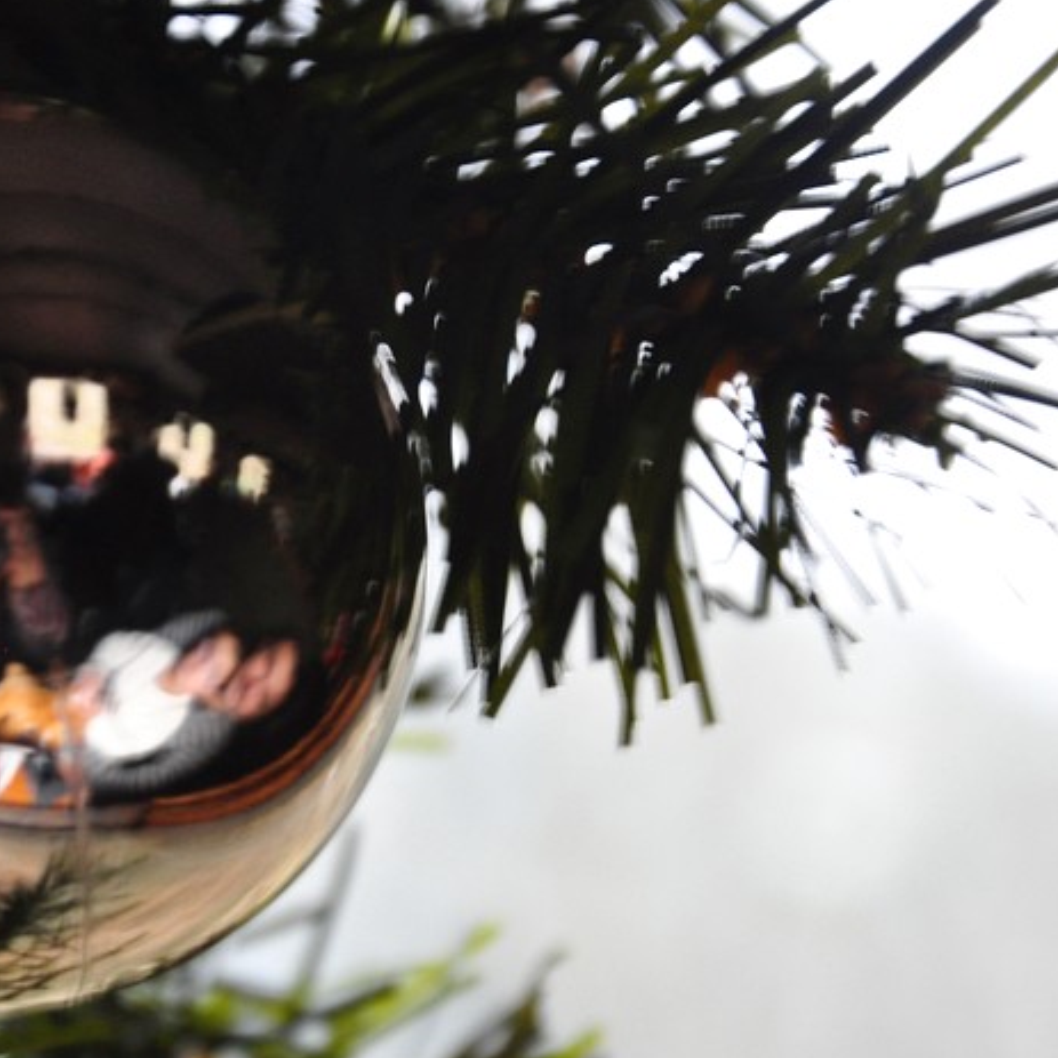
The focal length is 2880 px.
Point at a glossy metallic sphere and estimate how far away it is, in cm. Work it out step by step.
Position in the image: (44, 567)
Edges: (23, 1006), (58, 108)
Span in pixels = √((58 - 23)² + (1006 - 108)²) = 899 px
Physical span ≈ 7.2 cm
Distance = focal length · physical span / span in pixels = 2880 · 7.2 / 899 = 23.1 cm
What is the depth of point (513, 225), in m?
0.252
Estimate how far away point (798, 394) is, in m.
0.261
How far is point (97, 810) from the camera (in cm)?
23.5
